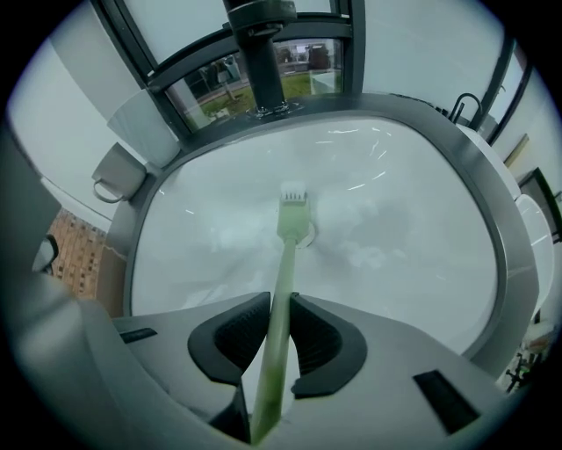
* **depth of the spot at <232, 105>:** 58.4cm
